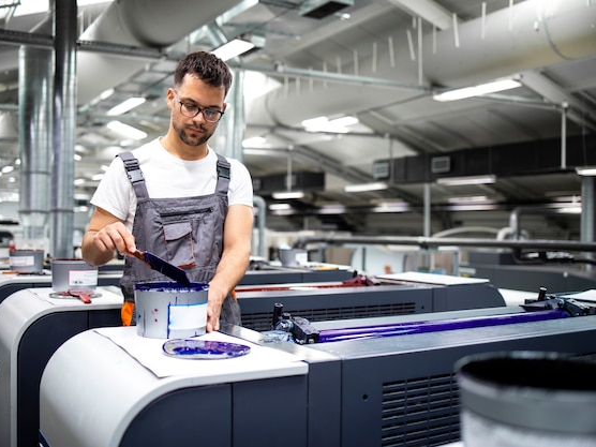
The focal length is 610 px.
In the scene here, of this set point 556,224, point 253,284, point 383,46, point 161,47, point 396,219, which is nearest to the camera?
point 253,284

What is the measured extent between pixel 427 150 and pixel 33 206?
7384 millimetres

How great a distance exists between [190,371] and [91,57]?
17.4 feet

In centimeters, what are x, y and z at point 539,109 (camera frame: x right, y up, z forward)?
(339, 160, 853)

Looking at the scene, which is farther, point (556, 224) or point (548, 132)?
point (556, 224)

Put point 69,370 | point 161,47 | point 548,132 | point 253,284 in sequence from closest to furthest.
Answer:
point 69,370 → point 253,284 → point 161,47 → point 548,132

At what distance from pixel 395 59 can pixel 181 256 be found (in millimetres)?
5053

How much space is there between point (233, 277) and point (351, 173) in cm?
1186

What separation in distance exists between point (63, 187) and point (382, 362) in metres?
3.72

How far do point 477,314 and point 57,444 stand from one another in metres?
1.15

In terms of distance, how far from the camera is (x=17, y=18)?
20.6ft

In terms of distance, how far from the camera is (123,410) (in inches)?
34.6

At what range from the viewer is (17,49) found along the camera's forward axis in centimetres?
684

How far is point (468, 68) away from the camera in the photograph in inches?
203

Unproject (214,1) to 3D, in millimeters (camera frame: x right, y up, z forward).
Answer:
(-512, 1366, 3737)

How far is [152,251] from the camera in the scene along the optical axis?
5.07ft

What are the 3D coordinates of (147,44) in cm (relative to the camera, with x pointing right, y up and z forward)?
(-117, 139, 470)

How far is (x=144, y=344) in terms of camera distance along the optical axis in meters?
1.12

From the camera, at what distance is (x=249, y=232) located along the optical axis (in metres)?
1.65

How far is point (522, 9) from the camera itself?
4542mm

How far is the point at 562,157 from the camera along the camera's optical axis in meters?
8.08

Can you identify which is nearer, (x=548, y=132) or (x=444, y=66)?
(x=444, y=66)

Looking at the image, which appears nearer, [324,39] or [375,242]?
[375,242]
